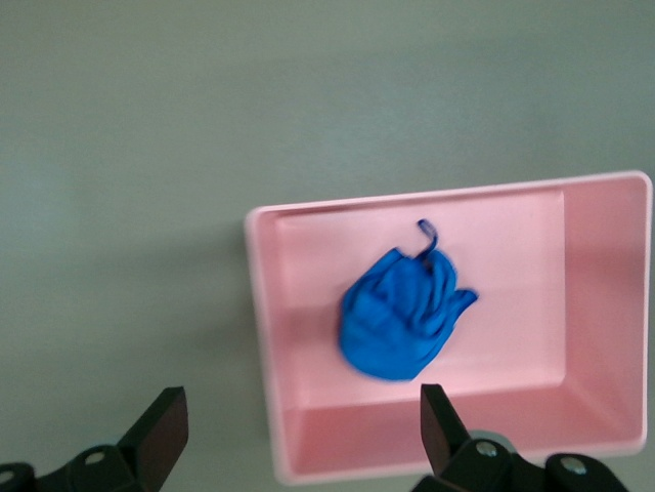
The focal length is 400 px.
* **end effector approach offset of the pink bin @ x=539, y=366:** 26.0 cm.
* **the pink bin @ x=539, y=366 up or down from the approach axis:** Down.
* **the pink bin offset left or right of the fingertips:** Right: 24.7 cm.
